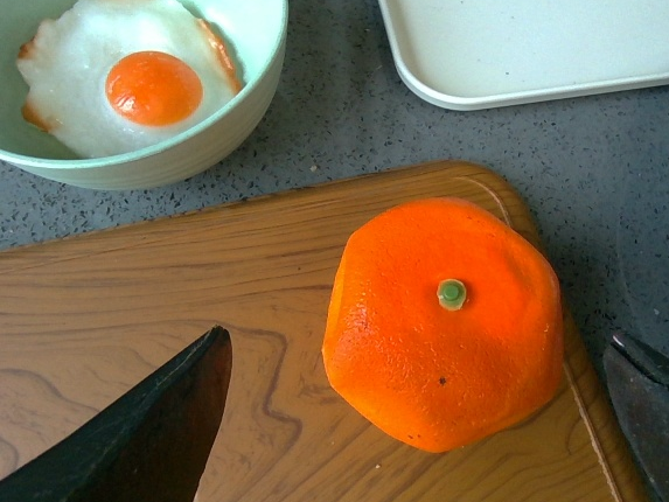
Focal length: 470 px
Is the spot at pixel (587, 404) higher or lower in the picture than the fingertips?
Lower.
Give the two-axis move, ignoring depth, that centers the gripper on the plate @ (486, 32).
Right: 5.1 cm / up: 4.5 cm.
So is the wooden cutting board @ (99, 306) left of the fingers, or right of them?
Left.
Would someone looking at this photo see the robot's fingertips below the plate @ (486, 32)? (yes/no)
Yes.
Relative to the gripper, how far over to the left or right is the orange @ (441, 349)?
Right: 0.8 cm.
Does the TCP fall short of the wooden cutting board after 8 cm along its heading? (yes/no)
No.
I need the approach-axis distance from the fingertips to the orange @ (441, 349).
0.8 cm.
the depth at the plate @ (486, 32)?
24.4 cm.
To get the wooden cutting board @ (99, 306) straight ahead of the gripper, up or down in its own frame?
Down.
